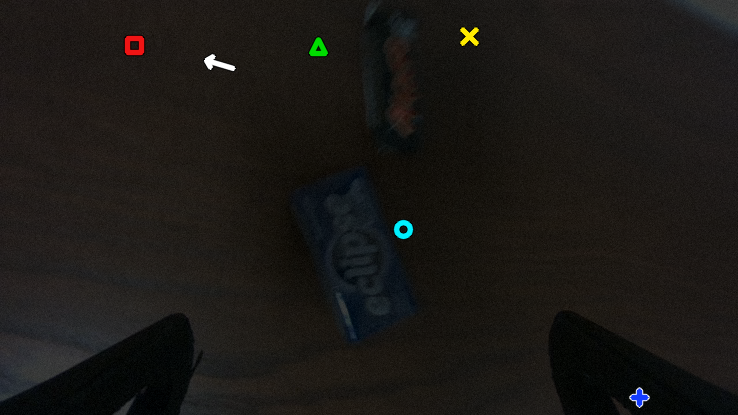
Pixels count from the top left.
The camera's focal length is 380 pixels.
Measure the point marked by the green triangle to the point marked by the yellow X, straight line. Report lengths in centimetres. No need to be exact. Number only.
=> 10
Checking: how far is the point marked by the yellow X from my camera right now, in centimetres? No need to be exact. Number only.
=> 24
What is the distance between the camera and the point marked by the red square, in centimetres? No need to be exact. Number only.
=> 18
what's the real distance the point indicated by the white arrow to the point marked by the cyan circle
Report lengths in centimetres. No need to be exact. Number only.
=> 14
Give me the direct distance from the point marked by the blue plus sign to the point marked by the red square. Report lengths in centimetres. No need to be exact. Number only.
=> 23
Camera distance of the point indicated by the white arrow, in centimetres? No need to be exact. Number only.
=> 19
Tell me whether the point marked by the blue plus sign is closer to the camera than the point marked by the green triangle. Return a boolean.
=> True
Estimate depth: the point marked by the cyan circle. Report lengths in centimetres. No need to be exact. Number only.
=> 21
